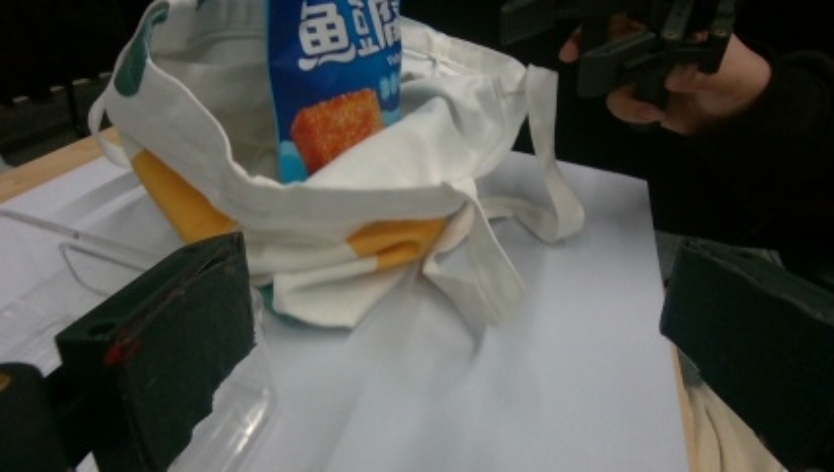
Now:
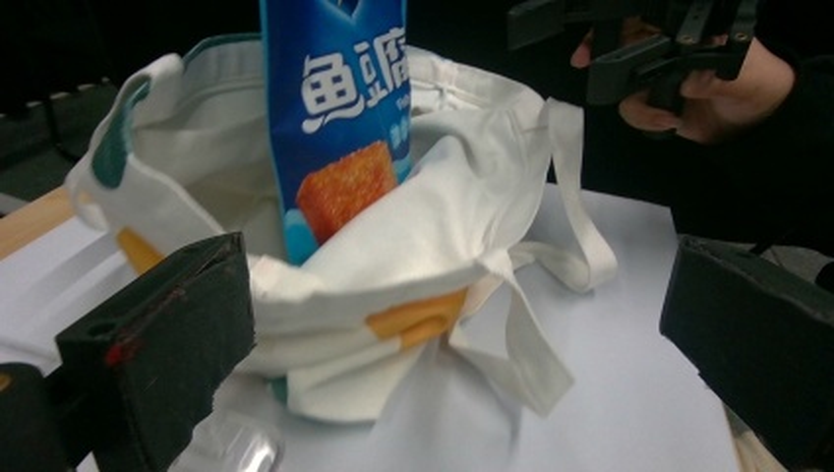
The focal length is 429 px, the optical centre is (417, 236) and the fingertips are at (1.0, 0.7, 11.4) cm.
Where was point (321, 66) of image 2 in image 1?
[317, 13]
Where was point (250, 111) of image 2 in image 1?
[254, 56]
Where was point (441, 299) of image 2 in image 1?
[415, 225]
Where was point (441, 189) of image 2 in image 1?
[423, 134]
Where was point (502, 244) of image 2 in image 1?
[471, 176]
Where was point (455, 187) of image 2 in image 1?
[435, 134]
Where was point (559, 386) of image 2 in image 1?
[510, 290]
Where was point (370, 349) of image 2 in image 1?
[349, 264]
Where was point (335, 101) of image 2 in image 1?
[329, 45]
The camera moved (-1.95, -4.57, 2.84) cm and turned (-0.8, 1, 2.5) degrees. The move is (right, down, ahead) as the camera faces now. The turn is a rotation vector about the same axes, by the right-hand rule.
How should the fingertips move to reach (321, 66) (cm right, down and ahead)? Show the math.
Same point in image 1: (317, 13)
Lens distortion: small
With the camera's turn undone = (317, 13) rotated by (0.8, -1, -2.5) degrees = (298, 9)
Disparity in y = 9 − 66 = -57 px
Pixels from centre = 9 − 236 = -227 px
Depth = (focal length × move down − pixels from centre × move ahead) ÷ disparity = (429 × (-4.57) − (-227) × 2.84) ÷ (-57) = (-1960.53 − (-644.68)) ÷ (-57) = -1315.85 ÷ (-57) = 23.1 cm
Right of the camera = (x − centre x) × depth ÷ focal length = (321 − 417) × 23.1 ÷ 429 = -5.2 cm
Down from the camera = (y − centre y) × depth ÷ focal length = (66 − 236) × 23.1 ÷ 429 = -9.2 cm
From the fingertips = (right, down, depth) − fingertips = (-5.2, -9.2, 23.1) − (1.0, 0.7, 11.4) = (-6.2, -9.9, 11.7) cm
Between the fingers? no
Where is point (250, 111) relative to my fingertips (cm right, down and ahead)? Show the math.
Same point in image 1: (254, 56)
Lens distortion: small
With the camera's turn undone = (254, 56) rotated by (0.8, -1, -2.5) degrees = (236, 55)
Disparity in y = 55 − 111 = -56 px
Pixels from centre = 55 − 236 = -181 px
Depth = (focal length × move down − pixels from centre × move ahead) ÷ disparity = (429 × (-4.57) − (-181) × 2.84) ÷ (-56) = (-1960.53 − (-514.04)) ÷ (-56) = -1446.49 ÷ (-56) = 25.8 cm
Right of the camera = (x − centre x) × depth ÷ focal length = (250 − 417) × 25.8 ÷ 429 = -10.0 cm
Down from the camera = (y − centre y) × depth ÷ focal length = (111 − 236) × 25.8 ÷ 429 = -7.5 cm
From the fingertips = (right, down, depth) − fingertips = (-10.0, -7.5, 25.8) − (1.0, 0.7, 11.4) = (-11.0, -8.2, 14.4) cm
Between the fingers? no
